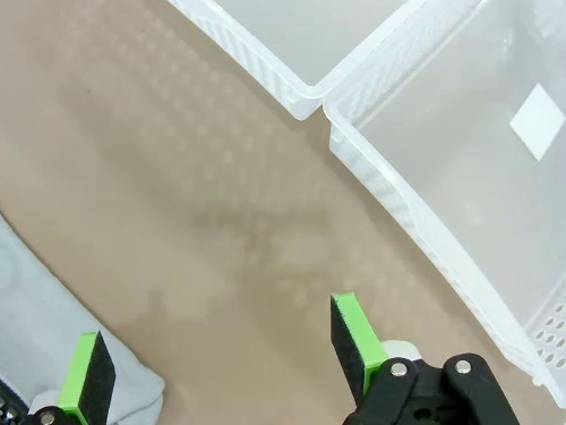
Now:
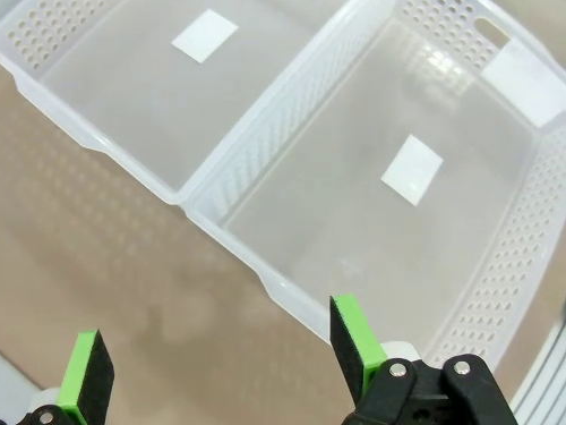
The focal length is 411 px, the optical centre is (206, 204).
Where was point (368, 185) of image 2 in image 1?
[494, 129]
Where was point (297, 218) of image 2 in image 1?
[422, 148]
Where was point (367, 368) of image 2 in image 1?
on the gripper
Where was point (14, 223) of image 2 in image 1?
[82, 114]
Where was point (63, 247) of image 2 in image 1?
[142, 146]
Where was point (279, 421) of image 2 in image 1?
hidden
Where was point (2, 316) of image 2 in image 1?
[55, 223]
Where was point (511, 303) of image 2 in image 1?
out of view
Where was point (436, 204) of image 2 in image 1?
[556, 164]
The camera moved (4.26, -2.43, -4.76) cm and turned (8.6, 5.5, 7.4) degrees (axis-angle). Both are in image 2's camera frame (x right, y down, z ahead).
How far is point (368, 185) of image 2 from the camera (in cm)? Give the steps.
In image 1: (494, 129)
Lens distortion: too large to triangulate
Estimated depth ≈ 29.7 cm
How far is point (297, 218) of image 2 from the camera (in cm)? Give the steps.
In image 1: (422, 148)
Lens distortion: too large to triangulate
Estimated depth ≈ 29.5 cm
